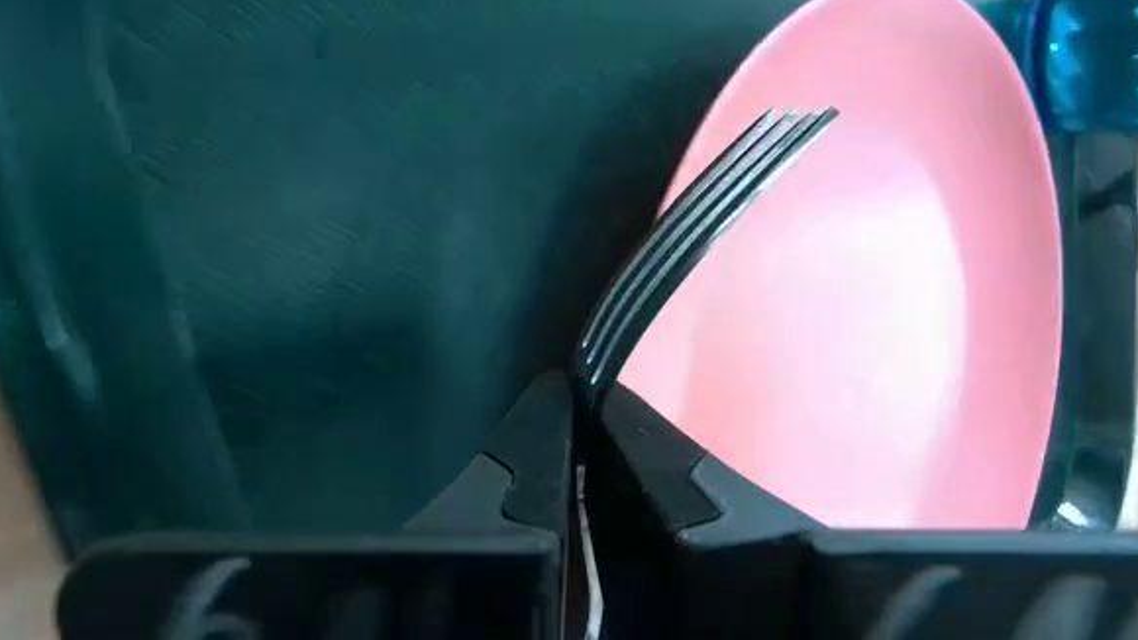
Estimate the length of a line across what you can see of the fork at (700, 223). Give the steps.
Actual span: about 6.0 cm
Opposite edges: (573, 376), (792, 113)
Apparent span = sqrt((792 - 573)^2 + (376 - 113)^2) = 342 px
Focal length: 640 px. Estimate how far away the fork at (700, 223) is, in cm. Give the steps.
Depth = focal length * actual span / apparent span = 640 * 6.0 / 342 = 11.2 cm
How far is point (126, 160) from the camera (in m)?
0.096
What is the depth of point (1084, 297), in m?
0.335
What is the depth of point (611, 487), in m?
0.081
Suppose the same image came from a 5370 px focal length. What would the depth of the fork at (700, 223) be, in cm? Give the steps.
Depth = focal length * actual span / apparent span = 5370 * 6.0 / 342 = 94.2 cm
